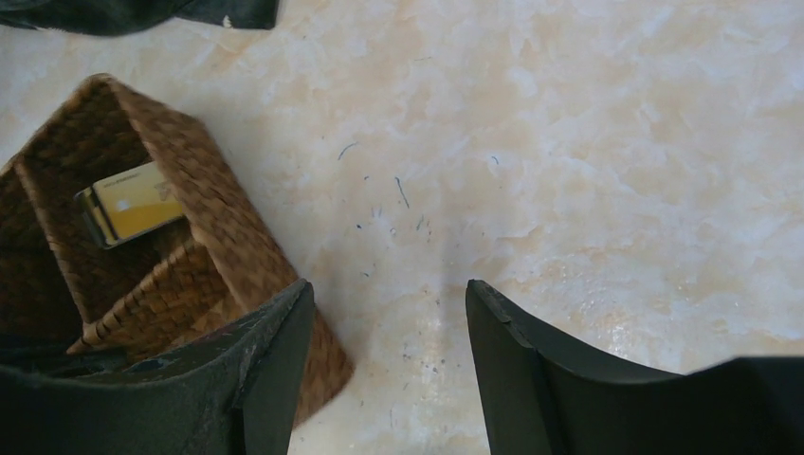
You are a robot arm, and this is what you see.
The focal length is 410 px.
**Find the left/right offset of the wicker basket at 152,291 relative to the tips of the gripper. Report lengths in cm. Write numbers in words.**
Fifteen centimetres to the left.

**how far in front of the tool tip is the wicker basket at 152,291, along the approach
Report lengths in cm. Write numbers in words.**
Five centimetres.

